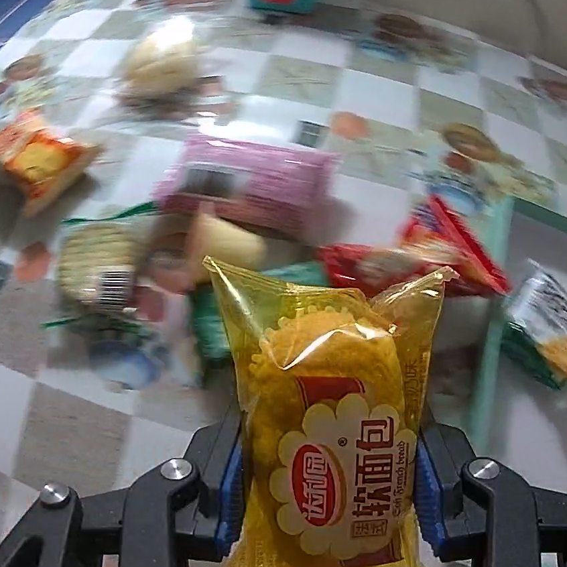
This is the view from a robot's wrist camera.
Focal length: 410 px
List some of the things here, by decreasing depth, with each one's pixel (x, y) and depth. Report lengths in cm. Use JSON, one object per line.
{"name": "pink snack package", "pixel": [280, 189], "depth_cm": 22.7}
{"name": "red snack bag", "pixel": [434, 236], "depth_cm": 22.0}
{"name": "green snack packet", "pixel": [207, 326], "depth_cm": 19.7}

